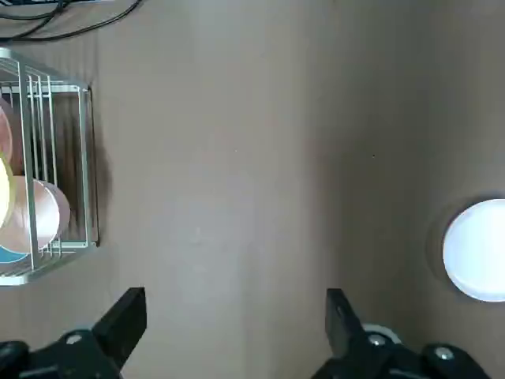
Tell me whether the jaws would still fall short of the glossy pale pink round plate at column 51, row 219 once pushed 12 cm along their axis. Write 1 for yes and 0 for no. 1
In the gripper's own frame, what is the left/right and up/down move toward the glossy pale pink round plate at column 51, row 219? 30.3 cm to the left, 2.6 cm down
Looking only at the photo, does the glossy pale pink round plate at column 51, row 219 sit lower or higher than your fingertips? higher
